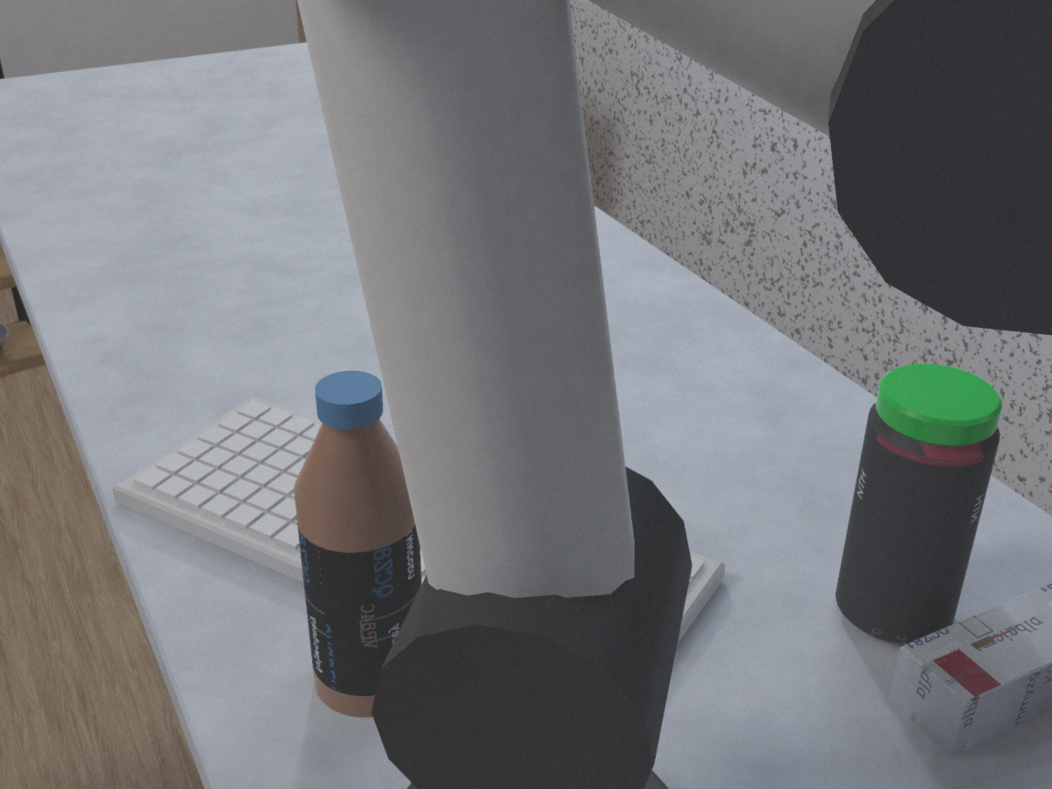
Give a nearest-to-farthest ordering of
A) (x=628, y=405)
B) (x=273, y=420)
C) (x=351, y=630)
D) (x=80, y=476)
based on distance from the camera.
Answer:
(x=351, y=630) < (x=273, y=420) < (x=628, y=405) < (x=80, y=476)

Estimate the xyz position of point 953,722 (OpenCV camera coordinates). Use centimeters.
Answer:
(20.6, 15.9, 58.7)

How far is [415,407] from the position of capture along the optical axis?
0.375m

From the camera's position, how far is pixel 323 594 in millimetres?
578

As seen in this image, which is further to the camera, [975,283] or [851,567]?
[851,567]

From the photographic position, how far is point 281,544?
27.99 inches

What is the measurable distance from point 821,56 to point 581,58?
1.376 metres

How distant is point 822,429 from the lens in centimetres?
85.1

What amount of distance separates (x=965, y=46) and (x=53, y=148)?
1.232m

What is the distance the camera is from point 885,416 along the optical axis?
60.9 cm

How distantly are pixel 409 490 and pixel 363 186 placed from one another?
0.115m

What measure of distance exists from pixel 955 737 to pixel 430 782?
11.41 inches

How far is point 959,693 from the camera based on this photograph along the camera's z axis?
0.581 metres

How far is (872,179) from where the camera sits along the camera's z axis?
0.284 meters

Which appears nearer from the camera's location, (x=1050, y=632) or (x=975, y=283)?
(x=975, y=283)

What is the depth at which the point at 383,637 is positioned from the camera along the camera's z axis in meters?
0.590

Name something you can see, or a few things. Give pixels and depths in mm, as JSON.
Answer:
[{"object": "bottle", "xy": [354, 542], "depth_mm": 557}]

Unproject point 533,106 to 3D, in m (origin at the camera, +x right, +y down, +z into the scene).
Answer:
(0.002, -0.078, 0.329)
